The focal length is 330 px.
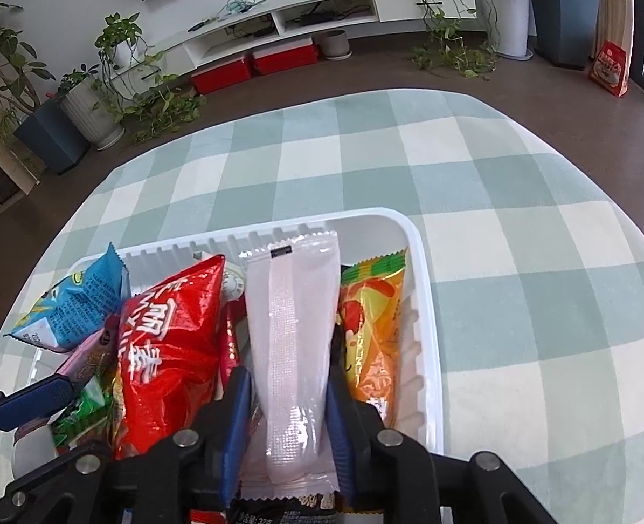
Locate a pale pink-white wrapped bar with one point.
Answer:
(292,327)

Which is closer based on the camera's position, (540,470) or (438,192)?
(540,470)

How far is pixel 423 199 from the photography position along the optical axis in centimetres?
22.5

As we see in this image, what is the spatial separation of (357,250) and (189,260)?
0.358 feet

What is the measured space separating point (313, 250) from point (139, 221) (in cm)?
23.7

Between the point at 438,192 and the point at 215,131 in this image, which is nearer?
the point at 438,192

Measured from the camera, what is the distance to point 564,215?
190 millimetres

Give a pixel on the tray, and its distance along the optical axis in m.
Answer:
(429,349), 0.133 m

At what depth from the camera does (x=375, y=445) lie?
0.073m

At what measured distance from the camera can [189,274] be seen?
13.9 centimetres

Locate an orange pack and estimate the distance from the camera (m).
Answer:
(375, 327), 0.135 m

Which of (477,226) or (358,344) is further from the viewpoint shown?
(477,226)

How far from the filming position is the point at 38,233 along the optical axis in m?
1.478

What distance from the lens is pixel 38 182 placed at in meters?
2.027

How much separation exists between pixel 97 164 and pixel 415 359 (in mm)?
2252

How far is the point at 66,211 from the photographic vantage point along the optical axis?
4.858ft

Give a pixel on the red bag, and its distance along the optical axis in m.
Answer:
(171,349), 0.121 m

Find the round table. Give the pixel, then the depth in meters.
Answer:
[525,241], 0.187 meters

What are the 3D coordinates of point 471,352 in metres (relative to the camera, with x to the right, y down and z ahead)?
(0.080, 0.045, 0.157)

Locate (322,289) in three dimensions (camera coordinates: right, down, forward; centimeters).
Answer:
(0.0, 1.0, 12.3)

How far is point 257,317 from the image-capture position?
0.119 metres

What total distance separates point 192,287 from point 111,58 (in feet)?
6.848
